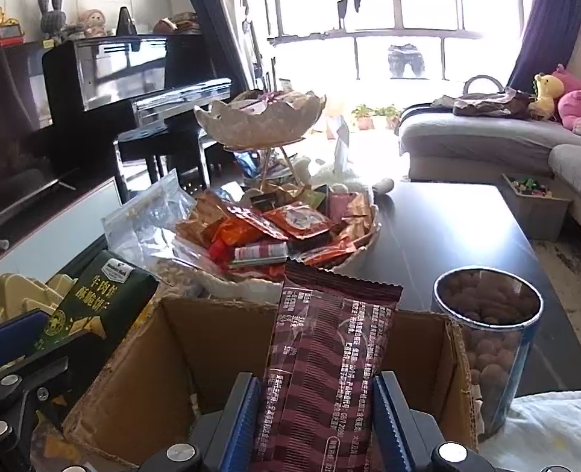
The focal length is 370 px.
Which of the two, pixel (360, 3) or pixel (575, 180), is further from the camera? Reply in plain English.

As for pixel (360, 3) and pixel (575, 180), the farther away is pixel (360, 3).

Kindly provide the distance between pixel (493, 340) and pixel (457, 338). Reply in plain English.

The straight-line distance between pixel (493, 340) and pixel (457, 338) is 5.0 centimeters.

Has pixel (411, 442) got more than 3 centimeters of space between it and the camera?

yes

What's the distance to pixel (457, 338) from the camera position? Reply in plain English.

The distance from the camera to pixel (457, 338) is 21.6 centimeters.

